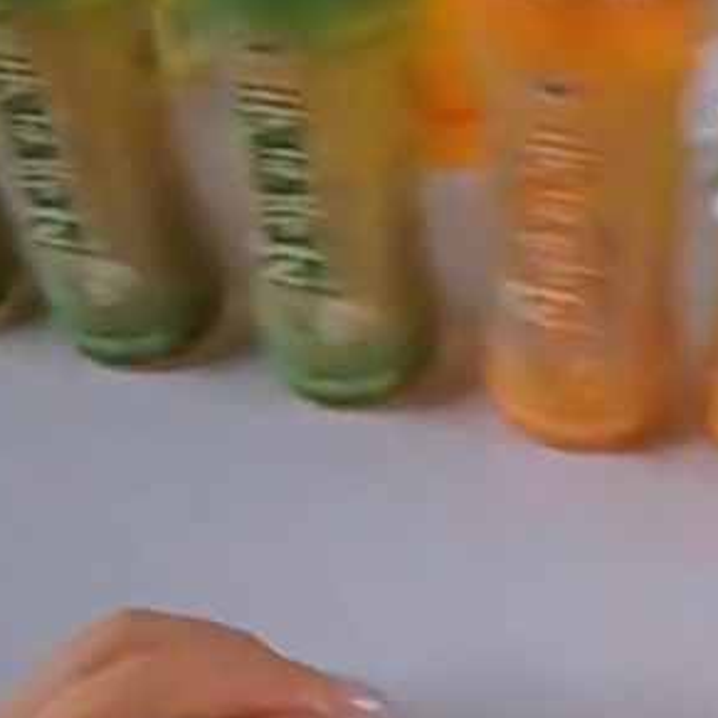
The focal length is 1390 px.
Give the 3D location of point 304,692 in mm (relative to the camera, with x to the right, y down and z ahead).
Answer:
(-12, 75, 317)

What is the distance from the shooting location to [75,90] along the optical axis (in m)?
0.433

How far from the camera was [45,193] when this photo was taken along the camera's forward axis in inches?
17.99

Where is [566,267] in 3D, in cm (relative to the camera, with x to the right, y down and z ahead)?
(6.1, -2.7, 40.7)

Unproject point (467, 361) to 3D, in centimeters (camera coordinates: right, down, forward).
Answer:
(3.9, 0.1, 50.0)

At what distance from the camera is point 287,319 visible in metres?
0.467

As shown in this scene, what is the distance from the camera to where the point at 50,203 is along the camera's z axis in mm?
459

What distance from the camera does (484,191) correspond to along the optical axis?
408 mm

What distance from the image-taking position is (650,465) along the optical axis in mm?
461

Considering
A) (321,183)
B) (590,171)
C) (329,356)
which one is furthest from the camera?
(329,356)

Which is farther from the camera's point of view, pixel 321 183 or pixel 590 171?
pixel 321 183

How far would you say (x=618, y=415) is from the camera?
44.7cm

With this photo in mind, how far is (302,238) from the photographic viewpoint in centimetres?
43.5

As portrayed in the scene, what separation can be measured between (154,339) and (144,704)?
200mm

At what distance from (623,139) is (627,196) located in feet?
0.068

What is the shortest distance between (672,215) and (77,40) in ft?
0.611

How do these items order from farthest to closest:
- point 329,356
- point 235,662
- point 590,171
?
point 329,356
point 590,171
point 235,662

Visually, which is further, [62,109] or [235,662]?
[62,109]

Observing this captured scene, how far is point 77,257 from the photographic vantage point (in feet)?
1.549

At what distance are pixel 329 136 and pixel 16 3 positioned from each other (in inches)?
3.93

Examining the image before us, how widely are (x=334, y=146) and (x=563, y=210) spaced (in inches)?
2.82

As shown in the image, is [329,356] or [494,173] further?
[329,356]

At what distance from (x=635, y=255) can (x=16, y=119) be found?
0.642ft
